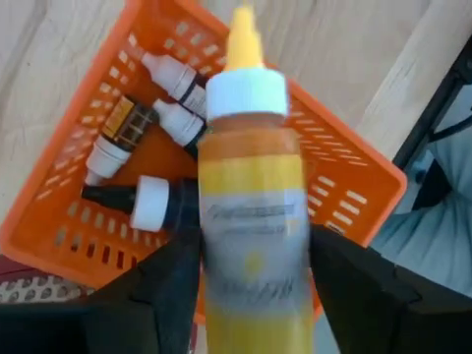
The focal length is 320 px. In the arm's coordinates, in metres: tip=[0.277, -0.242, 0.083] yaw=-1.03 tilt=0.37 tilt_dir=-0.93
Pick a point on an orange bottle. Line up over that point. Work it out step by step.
Orange bottle: at (253, 192)
Where the gripper would land: (253, 235)
Offset right in the image: about -0.007 m
Offset up in the image: about 0.020 m
Image right, in the arm's axes = (cos(yaw), sin(yaw)) = (cos(-1.03), sin(-1.03)) = (0.515, -0.857)
Image up, in the arm's axes = (-sin(yaw), cos(yaw)) = (0.857, 0.515)
Move = offset right * image right + offset up * image up = -0.007 * (0.515, -0.857) + 0.020 * (0.857, 0.515) = (0.014, 0.016) m
Target = tip + move = (0.277, -0.242) + (0.014, 0.016) = (0.291, -0.226) m
Distance to move = sqrt(0.014^2 + 0.016^2) = 0.021 m
Lined up before the move (within 0.02 m)? 0.021 >= 0.02, so no
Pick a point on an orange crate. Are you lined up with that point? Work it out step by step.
Orange crate: at (71, 237)
Where the gripper would land: (253, 235)
Offset right in the image: about -0.063 m
Offset up in the image: about -0.012 m
Image right, in the arm's axes = (cos(yaw), sin(yaw)) = (cos(-1.03), sin(-1.03)) = (0.515, -0.857)
Image up, in the arm's axes = (-sin(yaw), cos(yaw)) = (0.857, 0.515)
Move = offset right * image right + offset up * image up = -0.063 * (0.515, -0.857) + (-0.012) * (0.857, 0.515) = (-0.043, 0.048) m
Target = tip + move = (0.277, -0.242) + (-0.043, 0.048) = (0.234, -0.194) m
Distance to move = sqrt((-0.043)^2 + 0.048^2) = 0.064 m
Lined up (within 0.02 m)? 0.064 >= 0.02, so no
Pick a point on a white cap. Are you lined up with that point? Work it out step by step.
White cap: at (146, 220)
Where the gripper would land: (253, 235)
Offset right in the image: about -0.031 m
Offset up in the image: about -0.012 m, after correcting for the viewing angle (in raw pixels, the point is above the landing spot)
Image right, in the arm's axes = (cos(yaw), sin(yaw)) = (cos(-1.03), sin(-1.03)) = (0.515, -0.857)
Image up, in the arm's axes = (-sin(yaw), cos(yaw)) = (0.857, 0.515)
Move = offset right * image right + offset up * image up = -0.031 * (0.515, -0.857) + (-0.012) * (0.857, 0.515) = (-0.026, 0.020) m
Target = tip + move = (0.277, -0.242) + (-0.026, 0.020) = (0.251, -0.222) m
Distance to move = sqrt((-0.026)^2 + 0.020^2) = 0.033 m
Lined up (within 0.02 m)? 0.033 >= 0.02, so no
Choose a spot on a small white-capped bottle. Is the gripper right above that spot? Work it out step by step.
Small white-capped bottle: at (176, 77)
Where the gripper would land: (253, 235)
Offset right in the image: about -0.011 m
Offset up in the image: about 0.052 m
Image right, in the arm's axes = (cos(yaw), sin(yaw)) = (cos(-1.03), sin(-1.03)) = (0.515, -0.857)
Image up, in the arm's axes = (-sin(yaw), cos(yaw)) = (0.857, 0.515)
Move = offset right * image right + offset up * image up = -0.011 * (0.515, -0.857) + 0.052 * (0.857, 0.515) = (0.039, 0.036) m
Target = tip + move = (0.277, -0.242) + (0.039, 0.036) = (0.316, -0.206) m
Distance to move = sqrt(0.039^2 + 0.036^2) = 0.053 m
Lined up (within 0.02 m)? 0.053 >= 0.02, so no
